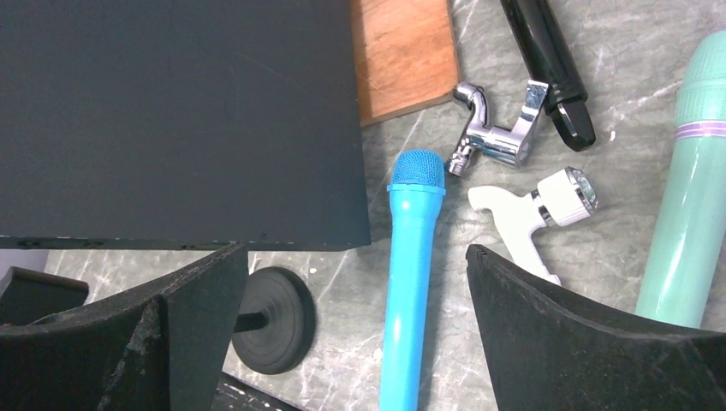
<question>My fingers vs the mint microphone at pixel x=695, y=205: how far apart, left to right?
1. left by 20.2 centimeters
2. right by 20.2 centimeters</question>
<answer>2.</answer>
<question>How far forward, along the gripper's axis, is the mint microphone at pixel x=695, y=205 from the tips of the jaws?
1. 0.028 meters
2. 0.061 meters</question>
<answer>2.</answer>
